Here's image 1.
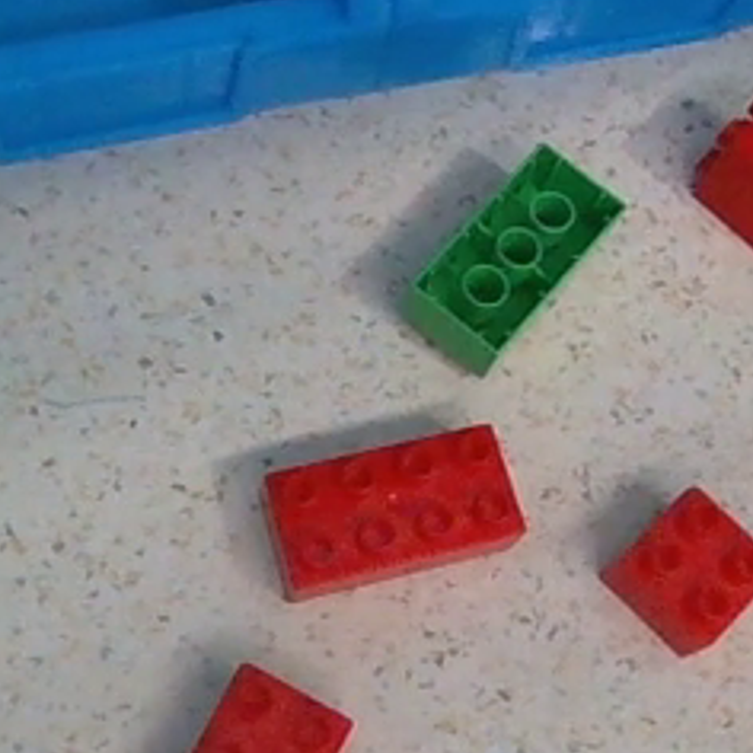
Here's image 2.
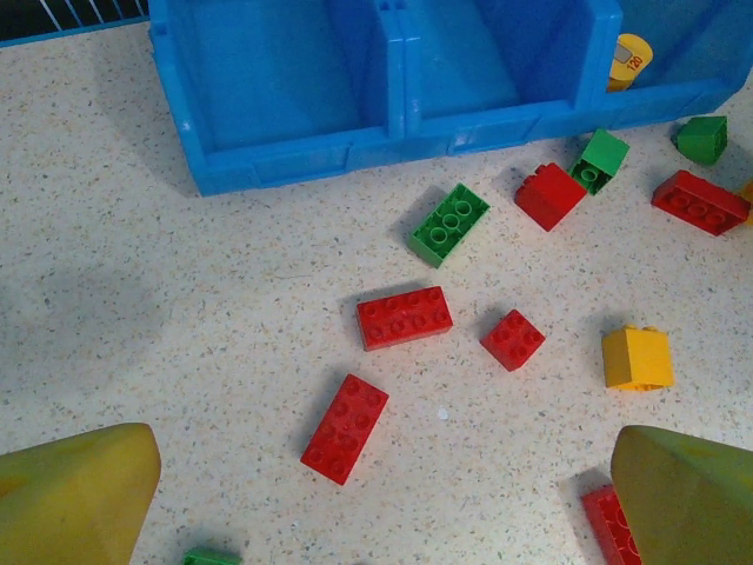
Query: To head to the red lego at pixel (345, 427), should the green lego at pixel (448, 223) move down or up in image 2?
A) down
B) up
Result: A) down
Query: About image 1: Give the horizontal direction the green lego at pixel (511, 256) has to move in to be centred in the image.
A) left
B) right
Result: A) left
